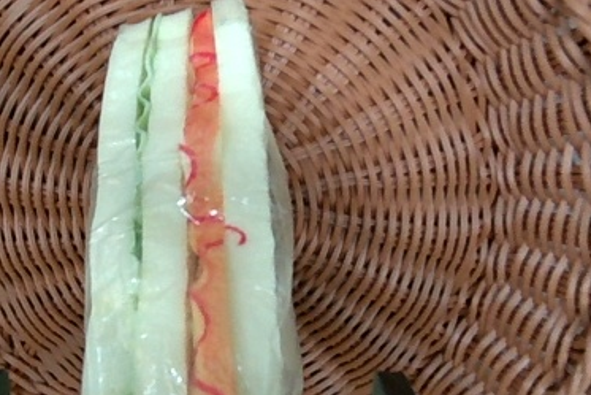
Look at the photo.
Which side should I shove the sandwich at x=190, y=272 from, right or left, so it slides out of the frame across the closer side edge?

right

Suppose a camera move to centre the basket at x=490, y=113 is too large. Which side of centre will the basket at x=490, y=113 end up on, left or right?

left

